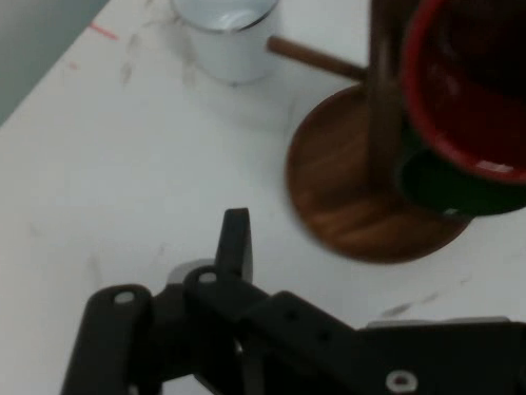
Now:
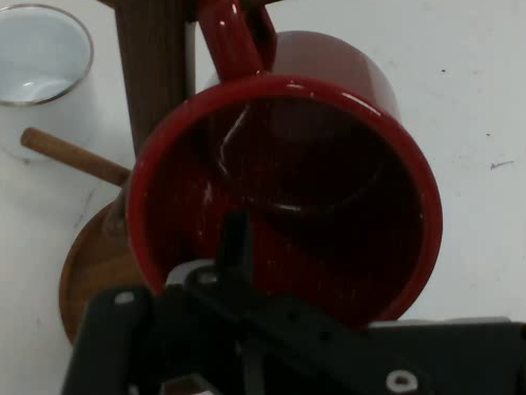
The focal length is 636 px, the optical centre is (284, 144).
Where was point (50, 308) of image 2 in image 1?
[276, 203]
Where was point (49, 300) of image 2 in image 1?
[274, 196]
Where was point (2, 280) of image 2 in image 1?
[233, 183]
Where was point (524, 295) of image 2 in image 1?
out of view
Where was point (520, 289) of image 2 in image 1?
out of view
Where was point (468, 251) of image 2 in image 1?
out of view
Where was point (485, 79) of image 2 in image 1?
out of view
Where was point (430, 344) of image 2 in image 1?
on the gripper
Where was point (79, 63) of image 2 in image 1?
out of view
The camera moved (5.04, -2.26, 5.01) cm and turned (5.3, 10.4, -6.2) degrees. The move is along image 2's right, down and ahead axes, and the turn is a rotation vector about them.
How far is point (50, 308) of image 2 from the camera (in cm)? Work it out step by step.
Match in image 1: (276, 203)
Lens distortion: small
Without the rotation = (276, 203) rotated by (-5.3, -10.4, 6.2) degrees = (148, 257)
Disparity in x = 148 - 50 = 98 px
Pixels from centre = 148 - 284 = -136 px
Depth = (focal length * move right - pixels from centre * move ahead) / disparity = (636 * 5.04 - (-136) * 5.01) / 98 = (3205.44 - (-681.36)) / 98 = 3886.8 / 98 = 39.7 cm
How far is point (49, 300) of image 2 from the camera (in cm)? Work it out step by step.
Match in image 1: (274, 196)
Lens distortion: small
Without the rotation = (274, 196) rotated by (-5.3, -10.4, 6.2) degrees = (147, 250)
Disparity in x = 147 - 49 = 98 px
Pixels from centre = 147 - 284 = -137 px
Depth = (focal length * move right - pixels from centre * move ahead) / disparity = (636 * 5.04 - (-137) * 5.01) / 98 = (3205.44 - (-686.37)) / 98 = 3891.81 / 98 = 39.7 cm
